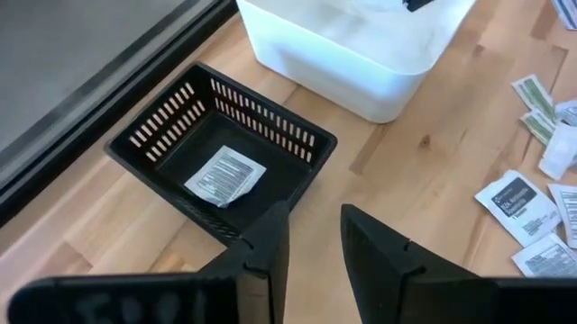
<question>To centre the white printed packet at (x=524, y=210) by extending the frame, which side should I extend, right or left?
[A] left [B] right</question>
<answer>B</answer>
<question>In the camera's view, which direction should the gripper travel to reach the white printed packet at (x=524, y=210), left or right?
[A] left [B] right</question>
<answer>B</answer>
